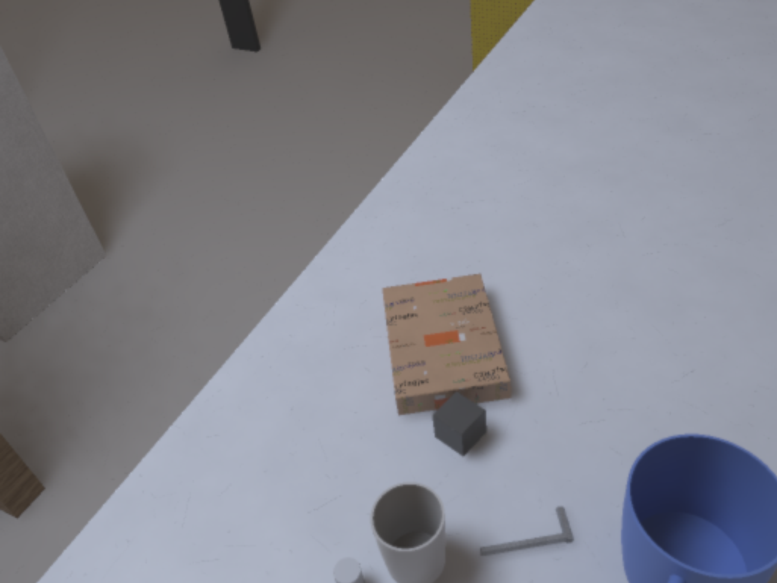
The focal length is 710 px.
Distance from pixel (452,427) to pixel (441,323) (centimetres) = 12
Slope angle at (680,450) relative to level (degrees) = 89
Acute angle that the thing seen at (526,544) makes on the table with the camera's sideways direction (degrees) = 6
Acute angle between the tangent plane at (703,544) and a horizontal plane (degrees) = 0
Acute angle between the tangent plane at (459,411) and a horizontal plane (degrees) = 0
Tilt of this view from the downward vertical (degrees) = 47
